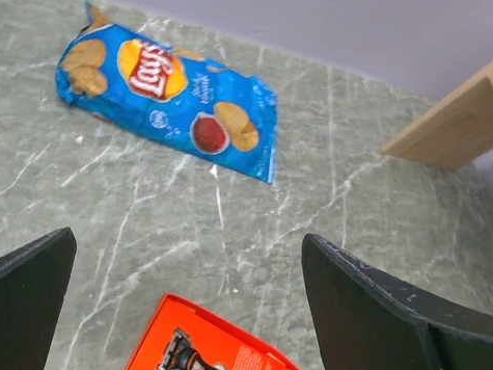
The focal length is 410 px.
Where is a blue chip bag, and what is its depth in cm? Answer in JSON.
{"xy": [174, 97], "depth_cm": 53.1}
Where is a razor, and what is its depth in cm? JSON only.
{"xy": [181, 361], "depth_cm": 39.4}
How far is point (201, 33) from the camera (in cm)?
67.6
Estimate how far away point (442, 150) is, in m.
0.720
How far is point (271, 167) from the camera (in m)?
0.579
